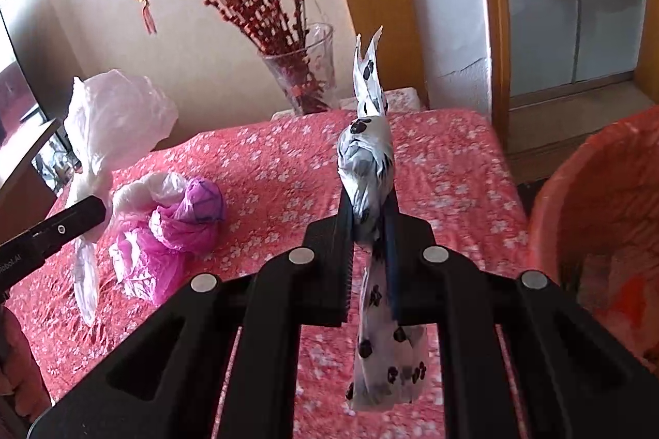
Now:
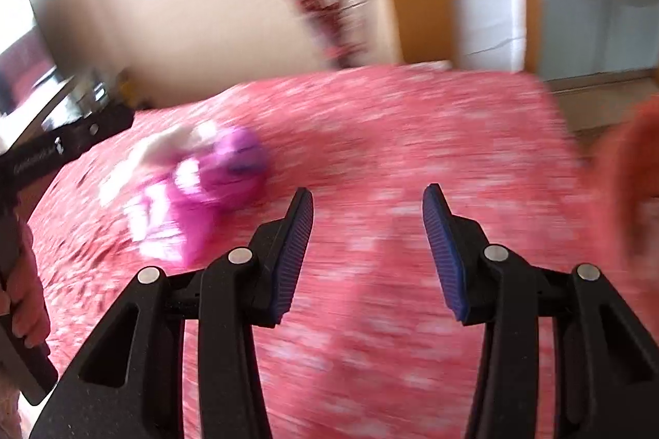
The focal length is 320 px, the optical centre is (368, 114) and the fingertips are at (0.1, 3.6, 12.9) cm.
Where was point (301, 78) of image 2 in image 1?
[257, 127]
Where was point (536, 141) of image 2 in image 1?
[476, 184]
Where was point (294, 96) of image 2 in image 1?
[250, 145]
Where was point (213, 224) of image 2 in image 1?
[181, 268]
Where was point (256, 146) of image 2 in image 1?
[215, 197]
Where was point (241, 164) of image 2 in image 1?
[204, 214]
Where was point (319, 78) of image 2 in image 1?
[273, 126]
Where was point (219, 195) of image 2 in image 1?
[185, 242]
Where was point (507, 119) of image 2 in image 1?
[449, 162]
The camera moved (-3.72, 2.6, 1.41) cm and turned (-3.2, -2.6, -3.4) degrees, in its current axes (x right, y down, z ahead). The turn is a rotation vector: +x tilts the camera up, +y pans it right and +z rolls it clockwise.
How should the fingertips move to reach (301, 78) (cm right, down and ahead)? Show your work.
Same point in image 1: (257, 127)
Lens distortion: too large to triangulate
Estimated depth ≈ 34.0 cm
Right of the camera ≈ -7.3 cm
Down from the camera ≈ -3.8 cm
Offset = (right, down, depth) - fingertips = (-7.3, -3.8, 34.0) - (0.1, 3.6, 12.9) = (-7.4, -7.4, 21.1) cm
Between the fingers? no
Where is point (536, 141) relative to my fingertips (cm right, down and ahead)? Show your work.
Same point in image 1: (476, 184)
Lens distortion: too large to triangulate
Estimated depth ≈ 22.7 cm
Right of the camera ≈ 13.2 cm
Down from the camera ≈ 2.2 cm
Offset = (right, down, depth) - fingertips = (13.2, 2.2, 22.7) - (0.1, 3.6, 12.9) = (13.1, -1.4, 9.8) cm
Between the fingers? no
